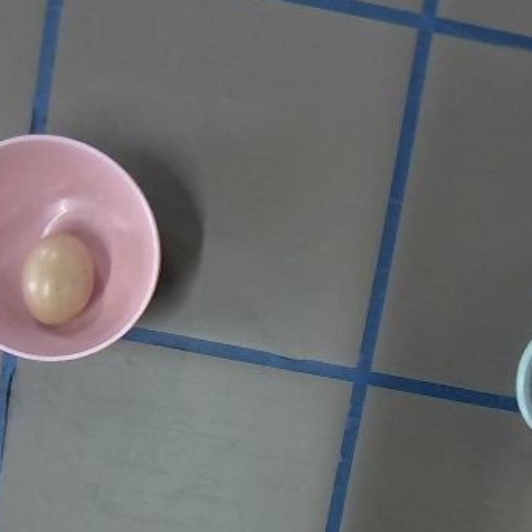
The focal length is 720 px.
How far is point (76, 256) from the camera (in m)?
0.462
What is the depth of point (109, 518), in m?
0.508
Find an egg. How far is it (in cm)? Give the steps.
Location: (58, 269)
Endpoints: (58, 233), (58, 324)
Size in the image = 324 − 233 = 91 px
Real size ≈ 5.9 cm
Depth = focal length × real size ÷ size in the image = 720 × 5.9 ÷ 91 = 46.7 cm
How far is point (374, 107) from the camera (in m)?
0.476
